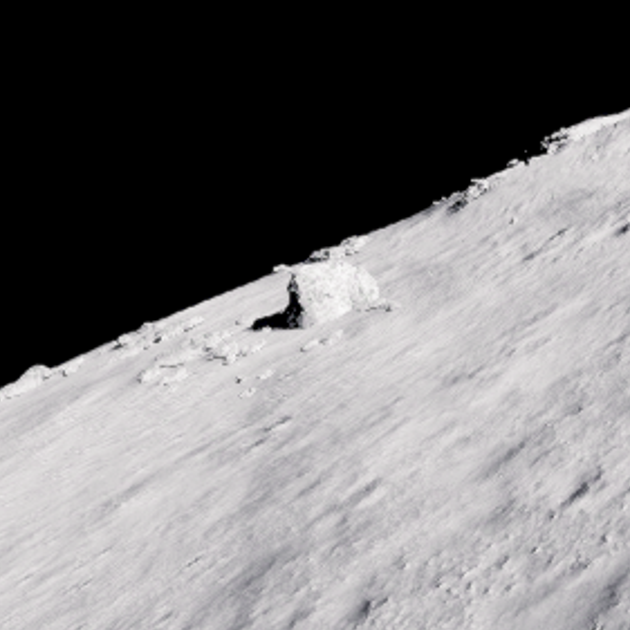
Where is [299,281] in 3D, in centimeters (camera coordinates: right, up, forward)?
(-61, 139, 2654)

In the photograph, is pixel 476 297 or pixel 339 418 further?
pixel 476 297

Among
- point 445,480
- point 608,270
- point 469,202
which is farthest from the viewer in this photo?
point 469,202

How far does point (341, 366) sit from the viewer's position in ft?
69.0

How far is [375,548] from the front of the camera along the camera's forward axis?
1115cm

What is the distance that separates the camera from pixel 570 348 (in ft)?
48.3

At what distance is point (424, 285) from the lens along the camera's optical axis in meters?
26.1

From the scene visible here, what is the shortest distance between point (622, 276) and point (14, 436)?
21.9 meters

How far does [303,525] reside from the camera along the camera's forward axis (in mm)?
13036

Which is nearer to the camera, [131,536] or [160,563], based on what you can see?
[160,563]

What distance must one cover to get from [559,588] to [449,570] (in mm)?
1665

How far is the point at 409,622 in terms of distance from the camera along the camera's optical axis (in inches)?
357

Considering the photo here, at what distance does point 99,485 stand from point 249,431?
4.32m

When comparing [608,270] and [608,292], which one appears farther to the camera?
[608,270]

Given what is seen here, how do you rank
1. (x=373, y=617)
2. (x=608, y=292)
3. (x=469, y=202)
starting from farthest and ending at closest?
1. (x=469, y=202)
2. (x=608, y=292)
3. (x=373, y=617)

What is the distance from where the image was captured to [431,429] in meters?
14.3

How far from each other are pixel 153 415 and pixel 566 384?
1418 centimetres

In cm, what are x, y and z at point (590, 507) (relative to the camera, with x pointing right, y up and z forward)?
(325, -216, 935)

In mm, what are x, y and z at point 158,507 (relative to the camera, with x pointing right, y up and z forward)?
(-3492, -4035, 16905)

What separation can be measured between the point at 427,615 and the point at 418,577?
0.84 meters

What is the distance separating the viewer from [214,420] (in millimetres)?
21050

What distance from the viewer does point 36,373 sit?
1380 inches

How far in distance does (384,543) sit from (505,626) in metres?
3.11
